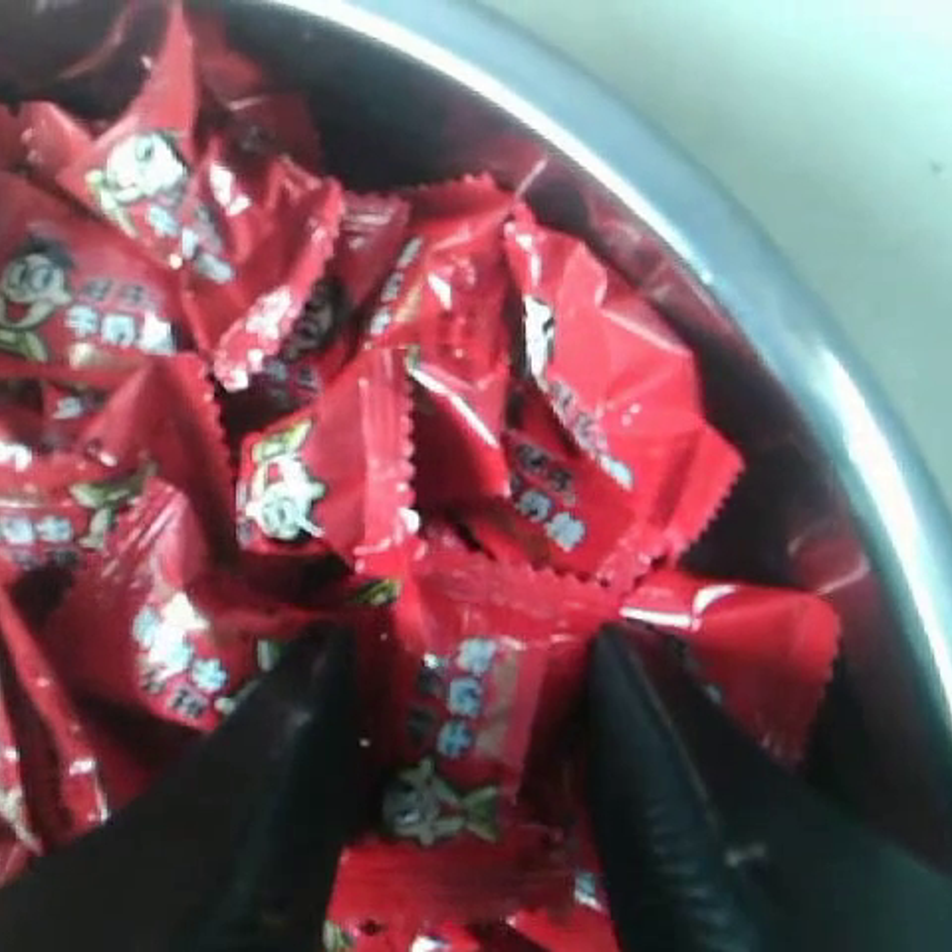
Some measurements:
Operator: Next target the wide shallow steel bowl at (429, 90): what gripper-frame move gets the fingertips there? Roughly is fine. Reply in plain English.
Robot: For the jaws to reach the wide shallow steel bowl, they need to travel 1 cm left, 7 cm up and 2 cm forward.
